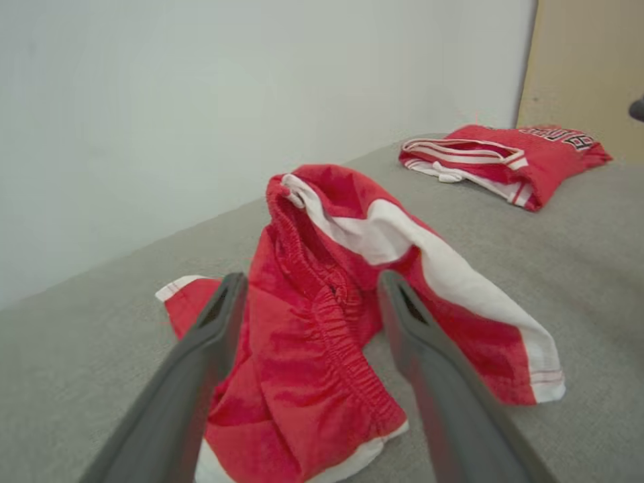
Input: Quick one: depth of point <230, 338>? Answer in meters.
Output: Around 0.083 meters.
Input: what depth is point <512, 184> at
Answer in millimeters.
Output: It's about 362 millimeters away.
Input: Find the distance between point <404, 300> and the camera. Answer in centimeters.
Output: Looks like 9.0 centimeters.
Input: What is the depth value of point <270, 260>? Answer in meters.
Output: About 0.227 meters from the camera.
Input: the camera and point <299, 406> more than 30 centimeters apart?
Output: nope
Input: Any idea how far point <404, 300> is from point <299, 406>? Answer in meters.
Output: Around 0.102 meters, point to point.
